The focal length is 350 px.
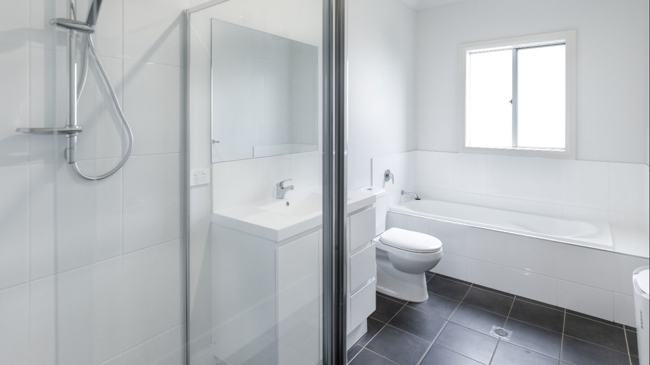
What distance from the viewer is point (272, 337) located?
1.19m

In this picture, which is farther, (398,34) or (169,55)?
(398,34)

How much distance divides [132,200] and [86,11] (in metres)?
0.48

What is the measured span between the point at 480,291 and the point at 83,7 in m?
2.92

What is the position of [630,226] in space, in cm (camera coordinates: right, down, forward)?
(76, 11, 88)

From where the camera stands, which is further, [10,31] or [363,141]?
[363,141]

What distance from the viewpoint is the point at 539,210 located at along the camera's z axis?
3156 mm

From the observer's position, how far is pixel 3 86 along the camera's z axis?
0.75m

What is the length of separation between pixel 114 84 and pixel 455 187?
3309mm

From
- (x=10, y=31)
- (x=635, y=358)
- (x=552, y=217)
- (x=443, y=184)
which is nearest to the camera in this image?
(x=10, y=31)

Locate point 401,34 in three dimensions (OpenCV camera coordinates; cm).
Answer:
(74, -142, 340)

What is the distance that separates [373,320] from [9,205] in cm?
205

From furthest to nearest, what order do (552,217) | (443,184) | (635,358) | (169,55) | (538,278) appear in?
(443,184)
(552,217)
(538,278)
(635,358)
(169,55)

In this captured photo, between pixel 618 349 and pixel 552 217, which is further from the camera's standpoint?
pixel 552 217

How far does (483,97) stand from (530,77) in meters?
0.43

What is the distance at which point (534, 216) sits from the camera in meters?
3.16

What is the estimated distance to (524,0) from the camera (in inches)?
121

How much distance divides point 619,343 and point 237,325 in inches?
86.0

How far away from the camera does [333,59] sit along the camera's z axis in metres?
1.15

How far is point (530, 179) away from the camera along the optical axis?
3186 mm

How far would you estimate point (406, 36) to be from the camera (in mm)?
3484

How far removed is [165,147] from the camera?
3.47 ft

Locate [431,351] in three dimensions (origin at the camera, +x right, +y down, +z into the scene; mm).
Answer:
(600, 951, 1984)
